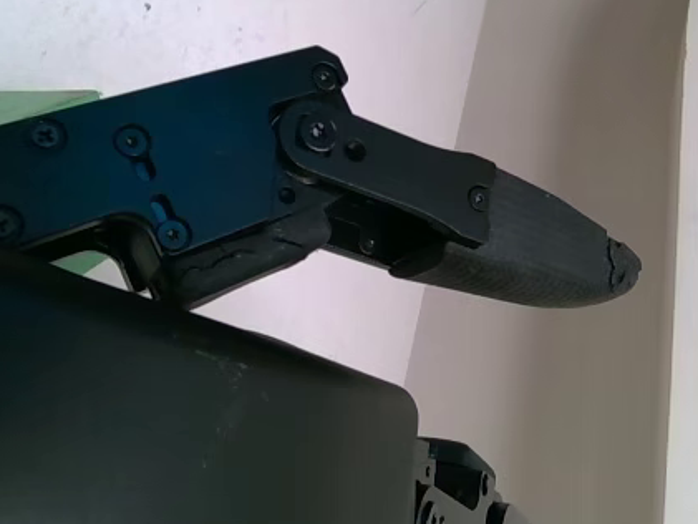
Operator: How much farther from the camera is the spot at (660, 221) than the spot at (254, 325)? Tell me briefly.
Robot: 19.3 in.
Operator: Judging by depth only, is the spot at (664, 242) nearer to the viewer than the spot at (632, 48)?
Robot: Yes.
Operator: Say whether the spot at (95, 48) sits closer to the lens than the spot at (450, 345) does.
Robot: Yes.
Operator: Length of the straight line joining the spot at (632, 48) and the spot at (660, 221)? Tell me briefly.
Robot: Approximately 13.0 in.
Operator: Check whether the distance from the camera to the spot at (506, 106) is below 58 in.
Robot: Yes.
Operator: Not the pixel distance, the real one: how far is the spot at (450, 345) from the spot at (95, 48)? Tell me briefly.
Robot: Approximately 26.6 in.
